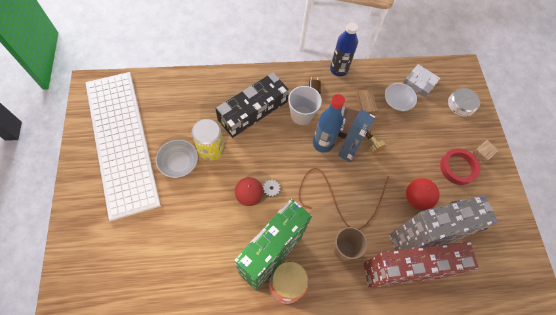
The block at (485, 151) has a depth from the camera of 109.6 centimeters.
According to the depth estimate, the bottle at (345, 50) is 109.9 centimeters from the camera.
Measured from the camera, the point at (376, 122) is 114.9 centimeters away.
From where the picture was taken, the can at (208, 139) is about 97.8 centimeters away.
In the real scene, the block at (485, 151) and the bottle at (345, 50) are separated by 48.7 centimeters, point to point.
